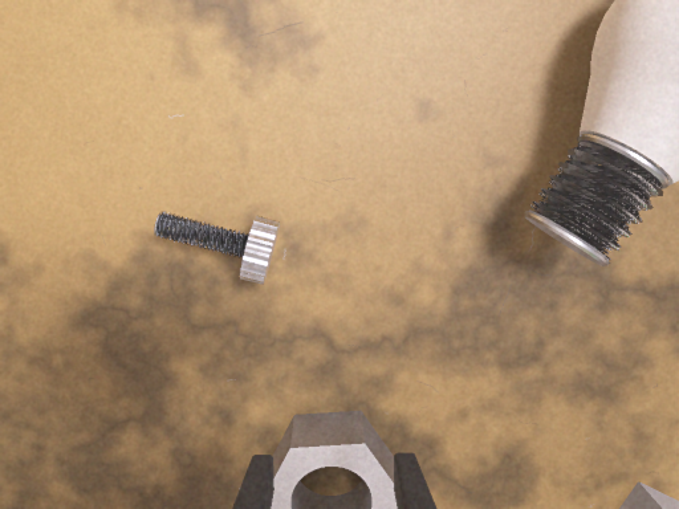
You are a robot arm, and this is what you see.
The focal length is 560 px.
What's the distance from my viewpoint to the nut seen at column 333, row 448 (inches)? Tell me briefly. Its depth is about 6.5 in.
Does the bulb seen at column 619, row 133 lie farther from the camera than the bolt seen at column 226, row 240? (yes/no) no
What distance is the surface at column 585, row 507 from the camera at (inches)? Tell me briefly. 7.7 in.
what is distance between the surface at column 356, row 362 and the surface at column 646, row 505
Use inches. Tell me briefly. They're about 4.2 in apart.
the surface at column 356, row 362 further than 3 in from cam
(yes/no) yes
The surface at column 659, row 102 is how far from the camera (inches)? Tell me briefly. 5.0 in.
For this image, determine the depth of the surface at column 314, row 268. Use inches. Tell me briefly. 6.9 in from the camera.
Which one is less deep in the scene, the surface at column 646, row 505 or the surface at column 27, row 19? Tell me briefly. Pretty sure it's the surface at column 27, row 19.
